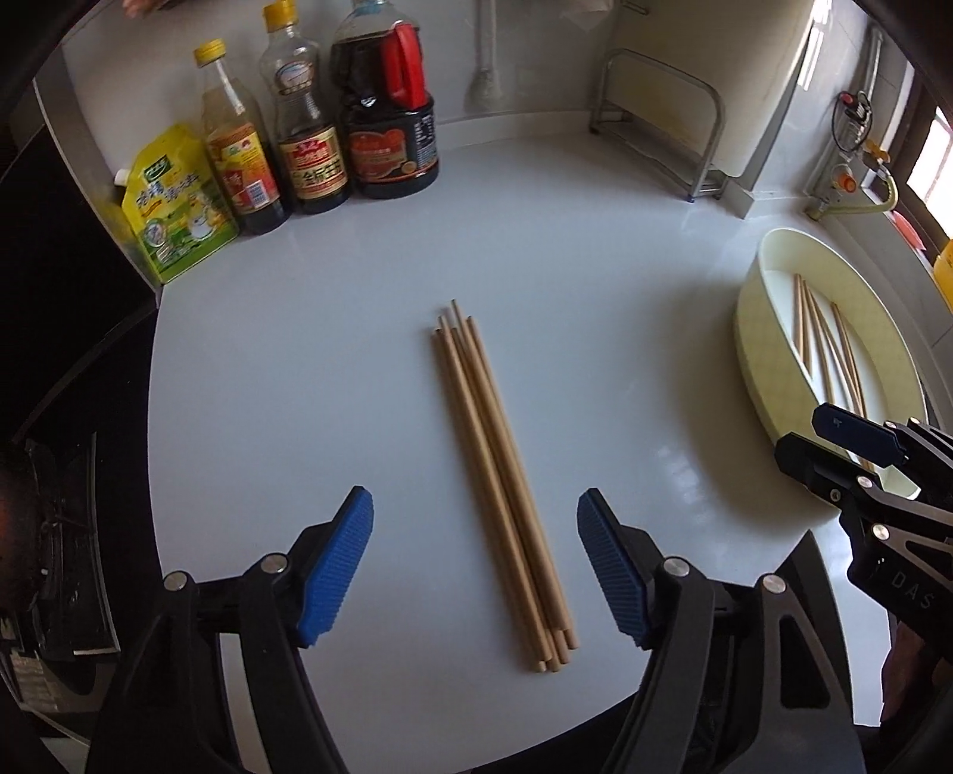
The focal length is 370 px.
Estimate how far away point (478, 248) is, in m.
0.313
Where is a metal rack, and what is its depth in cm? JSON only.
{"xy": [693, 175], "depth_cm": 36.2}
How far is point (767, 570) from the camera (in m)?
0.182
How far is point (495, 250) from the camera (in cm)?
31.2
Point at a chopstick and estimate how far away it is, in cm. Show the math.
Pixel: (514, 514)
Endpoints: (488, 491), (527, 479)
Size in pixels = sqrt((527 - 488)^2 + (491 - 479)^2) = 41 px
Actual size ≈ 2.4 cm
Depth = focal length * actual size / size in pixels = 370 * 2.4 / 41 = 21.7 cm
